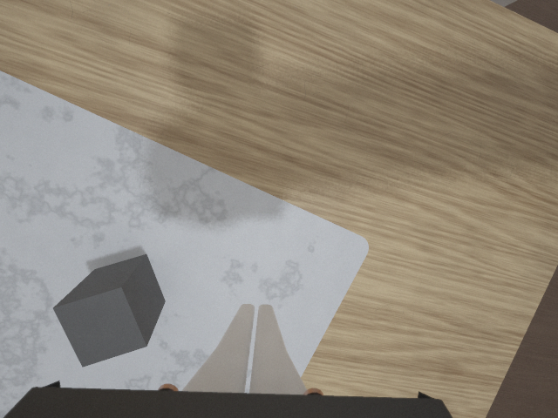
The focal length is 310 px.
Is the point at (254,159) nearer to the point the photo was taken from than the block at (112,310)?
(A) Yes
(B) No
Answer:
B
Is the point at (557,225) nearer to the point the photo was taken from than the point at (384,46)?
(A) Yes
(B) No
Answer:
B
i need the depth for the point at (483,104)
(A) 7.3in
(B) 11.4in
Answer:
B
